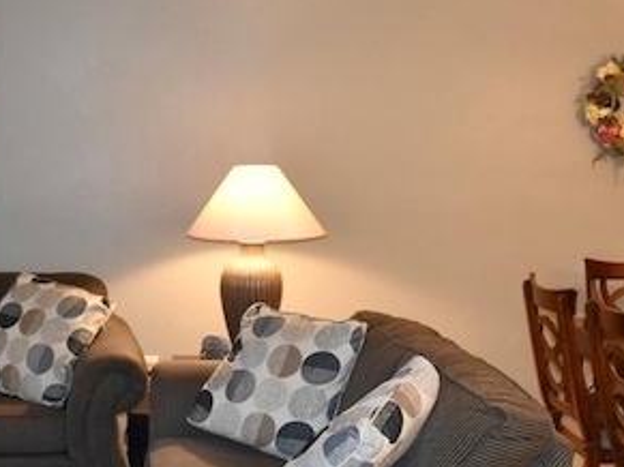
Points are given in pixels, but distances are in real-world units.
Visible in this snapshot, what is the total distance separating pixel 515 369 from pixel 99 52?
2409mm

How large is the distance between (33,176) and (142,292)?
2.31ft

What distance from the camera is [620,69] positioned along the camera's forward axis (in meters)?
4.96

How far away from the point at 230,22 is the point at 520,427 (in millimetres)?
2783

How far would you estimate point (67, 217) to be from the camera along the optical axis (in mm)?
4657

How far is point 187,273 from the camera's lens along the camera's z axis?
15.6ft

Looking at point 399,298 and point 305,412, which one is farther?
point 399,298

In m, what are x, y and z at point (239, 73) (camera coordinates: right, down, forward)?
(-0.33, -0.71, 4.74)

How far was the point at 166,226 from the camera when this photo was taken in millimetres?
4727

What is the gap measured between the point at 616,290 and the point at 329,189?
4.55 ft

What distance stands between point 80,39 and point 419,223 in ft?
5.70

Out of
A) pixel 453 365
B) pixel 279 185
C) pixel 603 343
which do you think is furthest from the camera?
pixel 279 185

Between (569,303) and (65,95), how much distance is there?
2324 millimetres

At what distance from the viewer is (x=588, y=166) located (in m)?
5.06

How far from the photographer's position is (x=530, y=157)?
5006 millimetres

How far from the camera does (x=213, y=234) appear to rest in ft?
13.9

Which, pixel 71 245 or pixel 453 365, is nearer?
pixel 453 365

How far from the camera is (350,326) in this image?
3323 millimetres

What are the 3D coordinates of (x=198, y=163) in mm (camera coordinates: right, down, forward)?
(-509, -312, 4737)

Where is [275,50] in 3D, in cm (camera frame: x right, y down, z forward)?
(-16, -82, 476)

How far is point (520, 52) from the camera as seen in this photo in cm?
497

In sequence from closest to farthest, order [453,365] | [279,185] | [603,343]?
[453,365] → [603,343] → [279,185]
